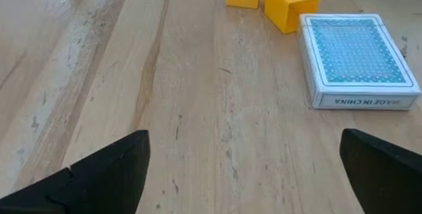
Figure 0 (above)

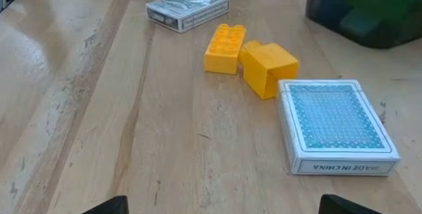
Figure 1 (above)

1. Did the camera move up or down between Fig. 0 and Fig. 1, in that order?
up
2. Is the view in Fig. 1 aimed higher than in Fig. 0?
yes
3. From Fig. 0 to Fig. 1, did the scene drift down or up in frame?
down
